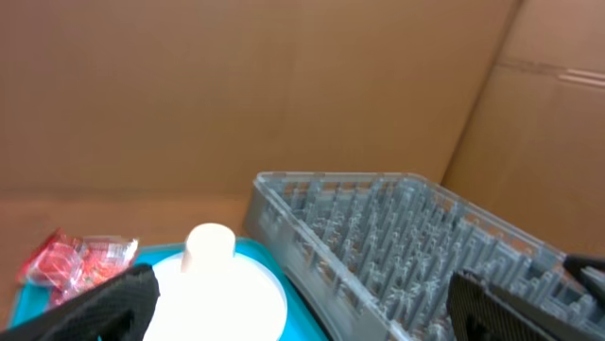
Say how far the tool tip is from the big red wrapper at (72,263). Roughly is fine. Tell me briefly.
38 cm.
